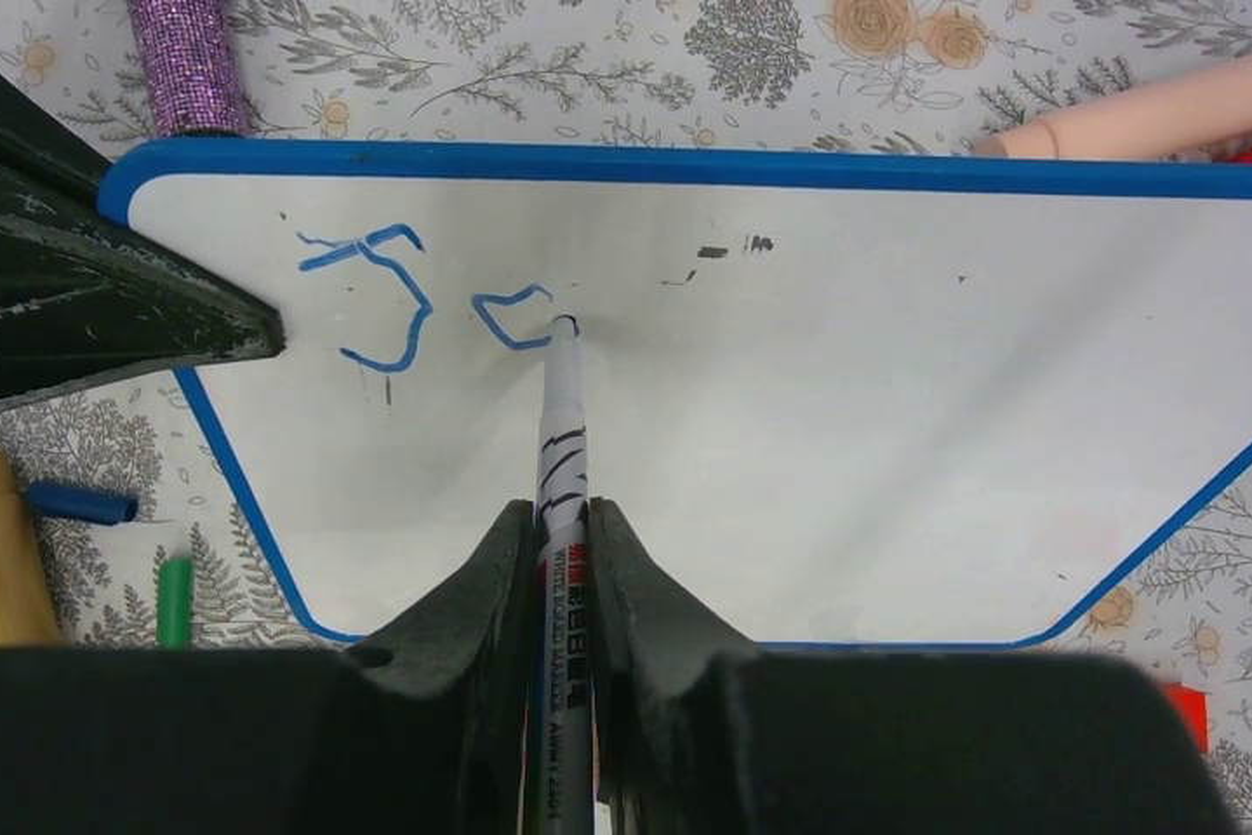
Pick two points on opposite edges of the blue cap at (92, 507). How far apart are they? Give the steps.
Actual size ≈ 4.6 cm
Endpoints: (24, 494), (134, 515)
Apparent size = √((134 - 24)² + (515 - 494)²) = 112 px
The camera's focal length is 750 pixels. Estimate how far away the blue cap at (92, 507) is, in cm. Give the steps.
Depth = focal length · actual size / apparent size = 750 · 4.6 / 112 = 30.8 cm
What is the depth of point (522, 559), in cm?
11.5
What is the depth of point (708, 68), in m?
0.349
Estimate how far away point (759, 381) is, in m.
0.192
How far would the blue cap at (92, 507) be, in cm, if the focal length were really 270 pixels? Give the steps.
Depth = focal length · actual size / apparent size = 270 · 4.6 / 112 = 11.1 cm
